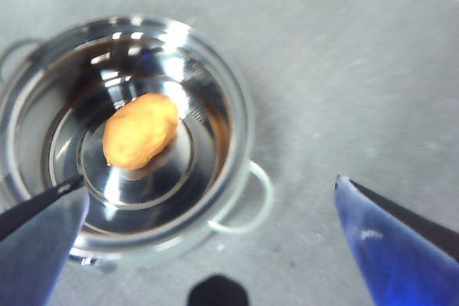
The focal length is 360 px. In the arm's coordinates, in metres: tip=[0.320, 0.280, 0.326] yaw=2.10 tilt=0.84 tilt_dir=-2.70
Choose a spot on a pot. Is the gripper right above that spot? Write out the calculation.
Pot: pixel (238, 117)
Where the gripper would land: (182, 258)
Gap right in the image ~ 0.044 m
Gap up in the image ~ 0.118 m
Image right, in the arm's axes = (cos(yaw), sin(yaw)) = (cos(2.10), sin(2.10)) = (-0.505, 0.863)
Image up, in the arm's axes = (-sin(yaw), cos(yaw)) = (-0.863, -0.505)
Move = gap right * image right + gap up * image up = 0.044 * (-0.505, 0.863) + 0.118 * (-0.863, -0.505) = (-0.124, -0.022) m
New position = tip + move = (0.320, 0.280) + (-0.124, -0.022) = (0.196, 0.258) m
Length of the move = sqrt((-0.124)**2 + (-0.022)**2) = 0.126 m
Lined up (within 0.02 m)? 0.126 >= 0.02, so no
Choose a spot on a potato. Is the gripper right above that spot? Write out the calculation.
Potato: pixel (141, 130)
Where the gripper would land: (182, 258)
Gap right in the image ~ -0.050 m
Gap up in the image ~ 0.112 m
Image right, in the arm's axes = (cos(yaw), sin(yaw)) = (cos(2.10), sin(2.10)) = (-0.505, 0.863)
Image up, in the arm's axes = (-sin(yaw), cos(yaw)) = (-0.863, -0.505)
Move = gap right * image right + gap up * image up = -0.050 * (-0.505, 0.863) + 0.112 * (-0.863, -0.505) = (-0.071, -0.100) m
New position = tip + move = (0.320, 0.280) + (-0.071, -0.100) = (0.249, 0.180) m
Length of the move = sqrt((-0.071)**2 + (-0.100)**2) = 0.123 m
Lined up (within 0.02 m)? 0.123 >= 0.02, so no
